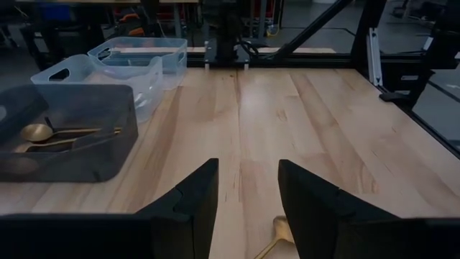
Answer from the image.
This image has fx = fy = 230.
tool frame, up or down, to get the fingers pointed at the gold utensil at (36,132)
down

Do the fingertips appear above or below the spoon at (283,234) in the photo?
above

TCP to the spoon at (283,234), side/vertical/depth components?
right: 4.5 centimeters, down: 13.2 centimeters and forward: 9.8 centimeters

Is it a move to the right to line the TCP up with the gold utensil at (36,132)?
no

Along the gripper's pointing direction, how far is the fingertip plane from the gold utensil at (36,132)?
about 24.9 centimeters

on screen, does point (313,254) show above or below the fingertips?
below

